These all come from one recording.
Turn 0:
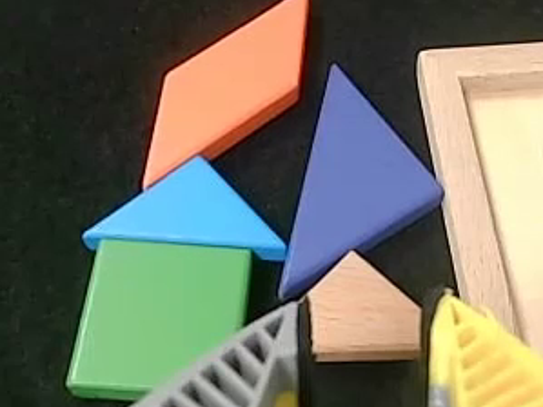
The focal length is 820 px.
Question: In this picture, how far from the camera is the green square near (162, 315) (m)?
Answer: 0.181

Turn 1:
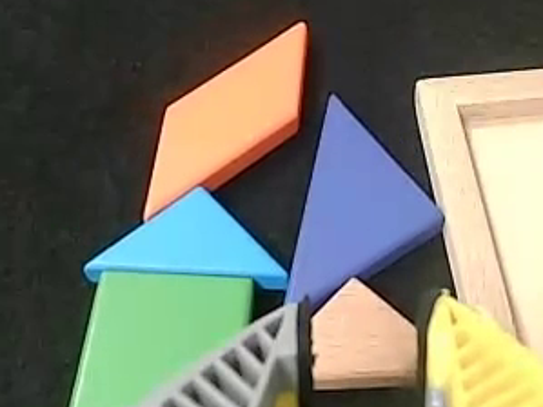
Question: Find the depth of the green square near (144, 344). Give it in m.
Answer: 0.179

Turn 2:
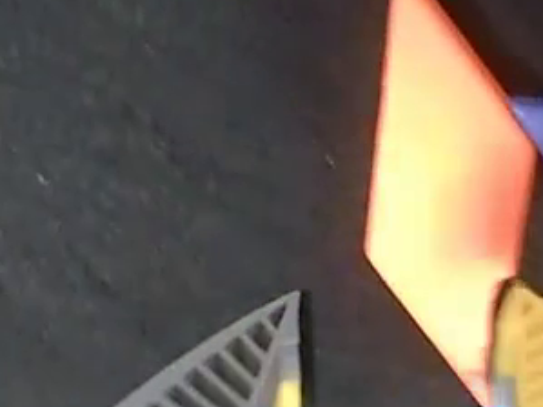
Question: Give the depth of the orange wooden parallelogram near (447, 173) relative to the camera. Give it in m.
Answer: 0.133

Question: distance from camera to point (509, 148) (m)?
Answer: 0.129

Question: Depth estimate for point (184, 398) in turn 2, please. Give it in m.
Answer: 0.106

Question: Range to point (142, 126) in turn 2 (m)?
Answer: 0.141

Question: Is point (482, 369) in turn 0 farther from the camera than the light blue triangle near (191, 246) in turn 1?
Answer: No

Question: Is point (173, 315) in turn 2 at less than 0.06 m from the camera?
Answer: No

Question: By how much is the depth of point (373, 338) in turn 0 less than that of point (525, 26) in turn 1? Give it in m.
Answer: 0.049

